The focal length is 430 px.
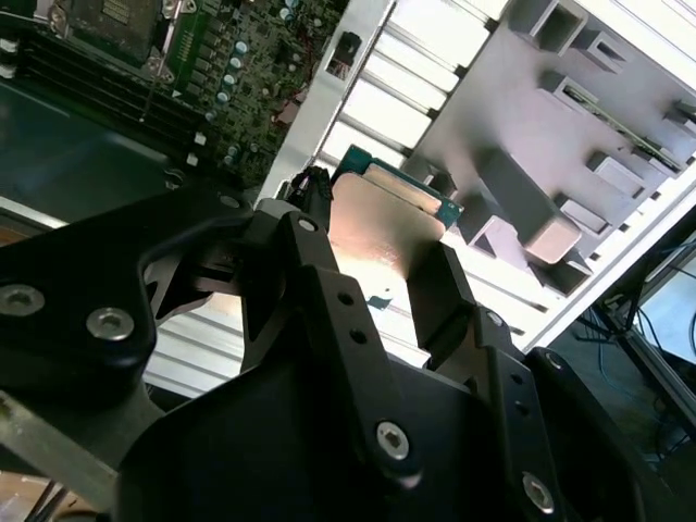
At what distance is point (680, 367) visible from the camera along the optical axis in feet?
5.349

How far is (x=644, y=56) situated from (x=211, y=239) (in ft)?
1.292

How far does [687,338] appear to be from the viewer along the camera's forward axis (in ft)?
4.755

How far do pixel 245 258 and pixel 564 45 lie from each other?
305 millimetres

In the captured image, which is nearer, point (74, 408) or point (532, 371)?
point (74, 408)

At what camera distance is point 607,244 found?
44.2 cm

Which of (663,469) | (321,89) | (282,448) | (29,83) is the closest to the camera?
(282,448)

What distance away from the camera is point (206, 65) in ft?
1.078

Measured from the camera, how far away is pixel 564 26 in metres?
0.303

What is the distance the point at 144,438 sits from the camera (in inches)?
2.31

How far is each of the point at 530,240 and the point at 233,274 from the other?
22.1 centimetres

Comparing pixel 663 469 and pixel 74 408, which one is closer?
pixel 74 408

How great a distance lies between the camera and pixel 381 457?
0.062 metres

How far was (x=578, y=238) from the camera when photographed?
0.272m

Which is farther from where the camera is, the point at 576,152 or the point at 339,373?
the point at 576,152

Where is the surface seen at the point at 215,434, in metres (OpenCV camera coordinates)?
(-0.018, 0.025, 0.060)

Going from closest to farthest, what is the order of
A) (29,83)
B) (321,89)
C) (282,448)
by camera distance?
(282,448) → (321,89) → (29,83)

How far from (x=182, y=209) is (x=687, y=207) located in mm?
493

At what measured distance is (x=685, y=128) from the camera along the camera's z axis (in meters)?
0.354

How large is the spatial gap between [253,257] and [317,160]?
0.301 metres

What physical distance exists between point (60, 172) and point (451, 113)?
0.302 metres

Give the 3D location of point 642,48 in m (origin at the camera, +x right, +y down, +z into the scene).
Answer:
(0.237, -0.168, 0.342)

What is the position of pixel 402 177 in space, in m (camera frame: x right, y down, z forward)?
(0.019, -0.027, 0.145)
